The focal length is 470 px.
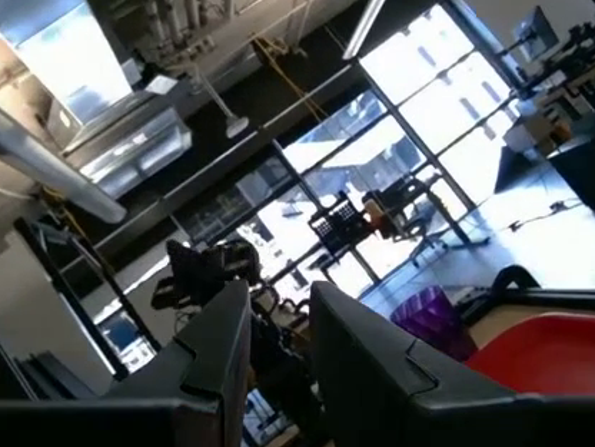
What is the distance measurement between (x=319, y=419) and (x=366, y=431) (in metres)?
0.763

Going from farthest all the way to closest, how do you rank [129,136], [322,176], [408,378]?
[322,176], [129,136], [408,378]

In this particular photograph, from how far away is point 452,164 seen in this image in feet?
16.566

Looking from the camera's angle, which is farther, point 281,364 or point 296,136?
point 296,136

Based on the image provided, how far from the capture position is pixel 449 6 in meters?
5.126

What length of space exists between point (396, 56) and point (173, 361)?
5417 mm

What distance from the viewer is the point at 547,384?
53.7 cm

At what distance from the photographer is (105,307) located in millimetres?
4118

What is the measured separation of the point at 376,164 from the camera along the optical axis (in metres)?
5.011

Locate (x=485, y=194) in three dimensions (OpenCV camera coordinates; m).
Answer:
(1.929, -0.302, 5.059)

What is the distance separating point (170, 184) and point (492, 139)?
133.64 inches

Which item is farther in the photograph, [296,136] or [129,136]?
[296,136]

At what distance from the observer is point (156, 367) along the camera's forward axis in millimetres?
64

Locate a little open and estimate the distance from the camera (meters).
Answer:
(281,358), 0.758 meters

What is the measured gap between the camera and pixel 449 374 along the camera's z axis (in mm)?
68

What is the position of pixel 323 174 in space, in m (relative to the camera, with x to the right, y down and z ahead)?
(0.261, -0.516, 4.954)

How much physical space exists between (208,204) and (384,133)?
199.1 centimetres

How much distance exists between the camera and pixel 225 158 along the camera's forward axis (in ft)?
15.773
